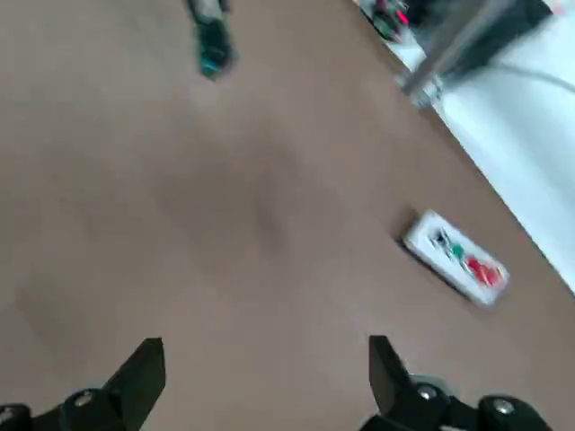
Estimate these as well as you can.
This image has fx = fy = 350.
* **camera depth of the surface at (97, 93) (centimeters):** 65
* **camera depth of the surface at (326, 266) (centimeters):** 64
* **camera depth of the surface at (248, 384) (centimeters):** 61
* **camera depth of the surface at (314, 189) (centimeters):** 66
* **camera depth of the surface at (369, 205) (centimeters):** 67
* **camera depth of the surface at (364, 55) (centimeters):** 71
